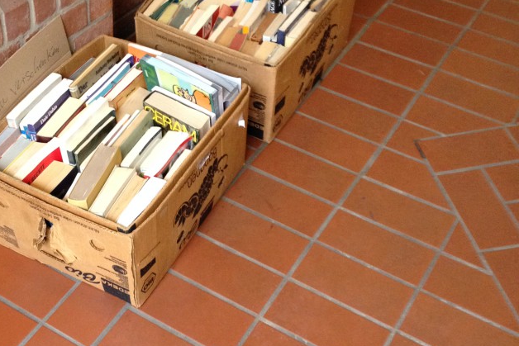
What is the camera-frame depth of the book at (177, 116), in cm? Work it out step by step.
Edges: (144, 100), (208, 131)
Real size across the view ≈ 21.0 cm
Size in pixels = √((208 - 144)² + (131 - 100)²) = 71 px
Focal length ≈ 740 px
Distance from the camera = focal length · real size / size in pixels = 740 · 21.0 / 71 = 218.9 cm
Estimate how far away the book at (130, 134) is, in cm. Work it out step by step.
Edges: (150, 112), (118, 149)
Real size across the view ≈ 14.3 cm
Size in pixels = √((150 - 118)² + (149 - 112)²) = 49 px
Distance from the camera = focal length · real size / size in pixels = 740 · 14.3 / 49 = 216.0 cm
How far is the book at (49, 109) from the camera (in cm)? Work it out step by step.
Edges: (70, 79), (24, 134)
Real size across the view ≈ 20.9 cm
Size in pixels = √((70 - 24)² + (134 - 79)²) = 72 px
Distance from the camera = focal length · real size / size in pixels = 740 · 20.9 / 72 = 214.8 cm
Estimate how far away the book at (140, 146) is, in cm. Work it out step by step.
Edges: (160, 127), (127, 167)
Real size across the view ≈ 14.8 cm
Size in pixels = √((160 - 127)² + (167 - 127)²) = 52 px
Distance from the camera = focal length · real size / size in pixels = 740 · 14.8 / 52 = 210.6 cm
